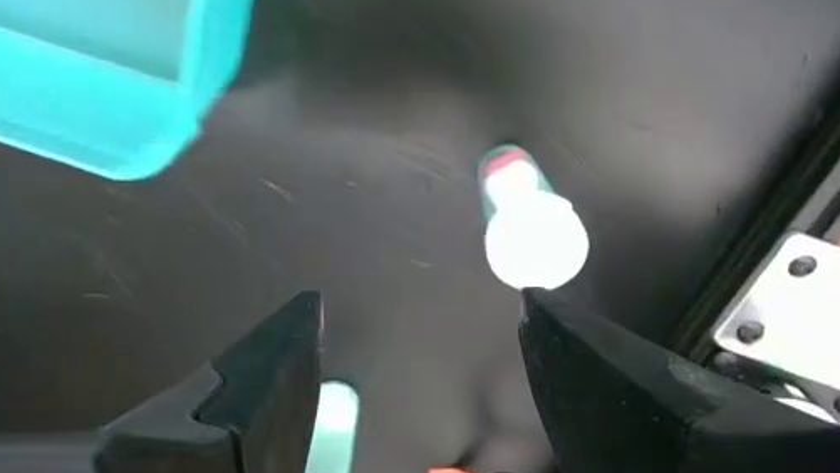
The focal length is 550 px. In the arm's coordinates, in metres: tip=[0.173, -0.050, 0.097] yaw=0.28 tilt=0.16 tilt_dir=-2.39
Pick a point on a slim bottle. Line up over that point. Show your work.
Slim bottle: at (534, 228)
Where the gripper would land: (449, 159)
Error right in the image ~ 0.025 m
Error up in the image ~ -0.001 m
Image right, in the arm's axes = (cos(yaw), sin(yaw)) = (cos(0.28), sin(0.28)) = (0.961, 0.276)
Image up, in the arm's axes = (-sin(yaw), cos(yaw)) = (-0.276, 0.961)
Move = error right * image right + error up * image up = 0.025 * (0.961, 0.276) + (-0.001) * (-0.276, 0.961) = (0.024, 0.006) m
Target = tip + move = (0.173, -0.050) + (0.024, 0.006) = (0.197, -0.044) m
Distance to move = sqrt(0.024**2 + 0.006**2) = 0.025 m
Already lined up (within 0.02 m)? 0.025 >= 0.02, so no
